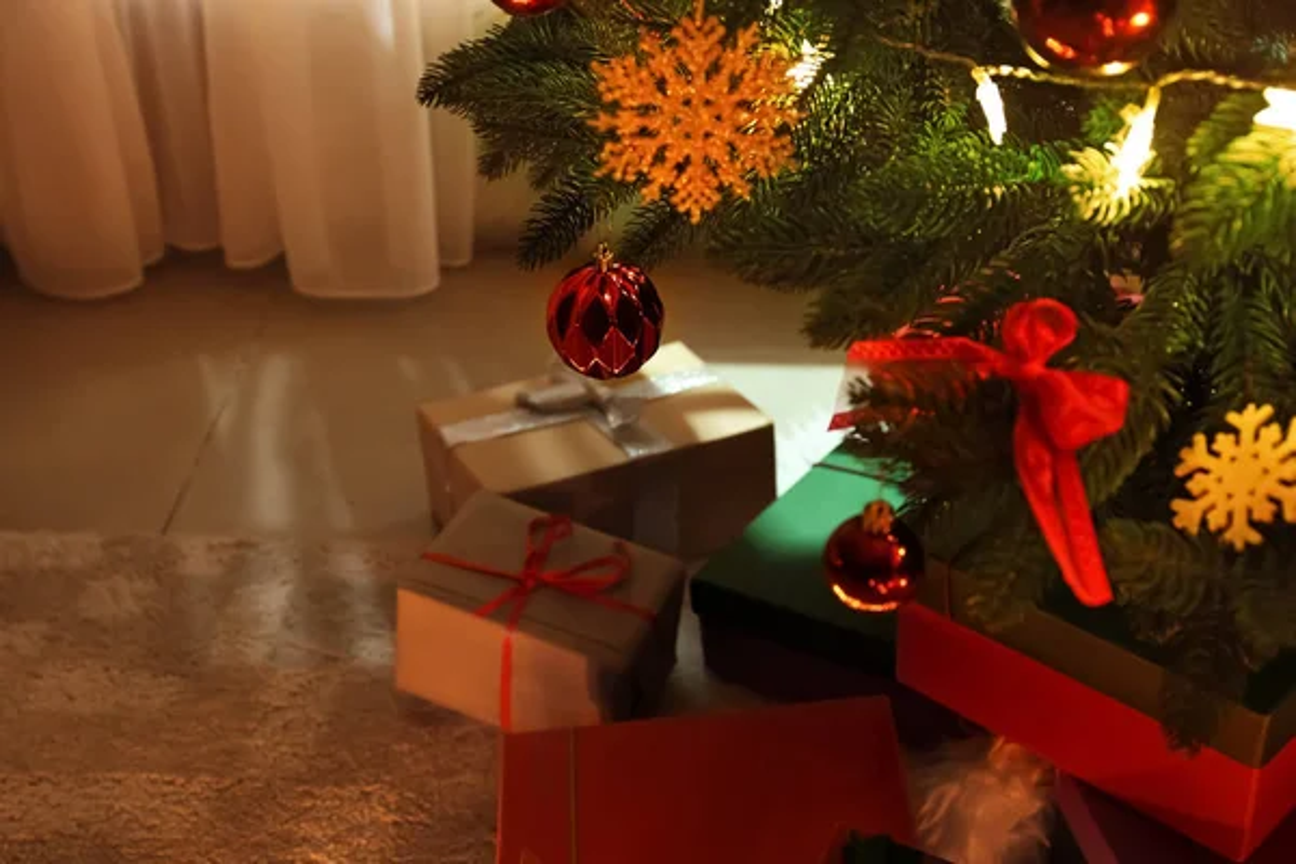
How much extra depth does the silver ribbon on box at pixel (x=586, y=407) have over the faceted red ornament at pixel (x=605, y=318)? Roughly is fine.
0.3 m
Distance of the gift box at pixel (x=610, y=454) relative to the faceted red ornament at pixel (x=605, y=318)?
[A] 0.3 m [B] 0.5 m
A
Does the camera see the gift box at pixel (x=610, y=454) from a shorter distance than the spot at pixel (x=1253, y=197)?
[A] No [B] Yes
A
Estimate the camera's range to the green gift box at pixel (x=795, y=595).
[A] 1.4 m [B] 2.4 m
A
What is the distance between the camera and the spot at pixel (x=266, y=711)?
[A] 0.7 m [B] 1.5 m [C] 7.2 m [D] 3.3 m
B
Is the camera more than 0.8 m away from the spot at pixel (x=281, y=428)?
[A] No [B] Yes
B
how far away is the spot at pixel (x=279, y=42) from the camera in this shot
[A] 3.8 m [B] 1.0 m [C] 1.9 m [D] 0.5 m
C
